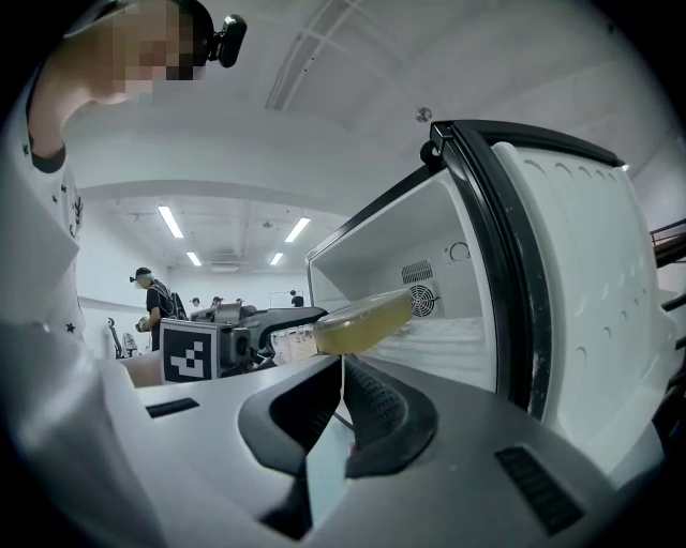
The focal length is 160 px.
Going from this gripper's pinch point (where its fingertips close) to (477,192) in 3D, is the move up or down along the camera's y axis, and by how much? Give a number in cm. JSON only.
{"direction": "up", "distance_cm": 11.3}

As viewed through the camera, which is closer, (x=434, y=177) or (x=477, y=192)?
(x=477, y=192)

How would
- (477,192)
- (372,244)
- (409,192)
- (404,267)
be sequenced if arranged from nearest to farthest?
(477,192) < (409,192) < (372,244) < (404,267)

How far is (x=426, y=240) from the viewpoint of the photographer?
0.345 metres

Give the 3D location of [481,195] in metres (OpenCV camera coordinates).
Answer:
(0.099, -0.057, 0.090)

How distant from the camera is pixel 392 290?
448 mm

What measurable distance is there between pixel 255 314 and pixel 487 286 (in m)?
0.249

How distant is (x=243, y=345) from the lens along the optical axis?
0.131 meters

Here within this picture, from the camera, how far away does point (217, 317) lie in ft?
0.487

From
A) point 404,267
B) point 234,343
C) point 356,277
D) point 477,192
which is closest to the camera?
point 477,192

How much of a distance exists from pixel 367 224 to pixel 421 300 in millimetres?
244

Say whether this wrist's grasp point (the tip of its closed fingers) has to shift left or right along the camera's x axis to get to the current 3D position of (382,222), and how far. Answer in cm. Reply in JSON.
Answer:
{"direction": "right", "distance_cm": 6.6}

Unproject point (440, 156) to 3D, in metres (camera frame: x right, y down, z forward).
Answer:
(0.105, -0.130, 0.141)

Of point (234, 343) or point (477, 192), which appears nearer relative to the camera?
point (477, 192)

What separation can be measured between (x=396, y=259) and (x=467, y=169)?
13.70 inches

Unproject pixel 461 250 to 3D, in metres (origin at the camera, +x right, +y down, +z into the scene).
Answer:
(0.245, -0.048, 0.296)

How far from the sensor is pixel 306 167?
1.470 m

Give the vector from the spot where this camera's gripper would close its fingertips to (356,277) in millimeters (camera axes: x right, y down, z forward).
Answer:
(42, -40, 387)

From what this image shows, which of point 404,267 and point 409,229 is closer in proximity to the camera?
point 409,229

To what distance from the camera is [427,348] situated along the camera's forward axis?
14.13 inches

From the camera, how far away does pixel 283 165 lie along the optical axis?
1331mm

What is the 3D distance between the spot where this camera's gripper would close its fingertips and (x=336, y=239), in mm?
247

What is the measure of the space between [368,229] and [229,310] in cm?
23.6

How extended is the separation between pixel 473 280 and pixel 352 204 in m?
1.679

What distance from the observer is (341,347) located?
0.173 meters

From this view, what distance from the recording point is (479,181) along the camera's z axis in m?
0.088

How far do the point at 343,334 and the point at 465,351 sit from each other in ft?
0.982
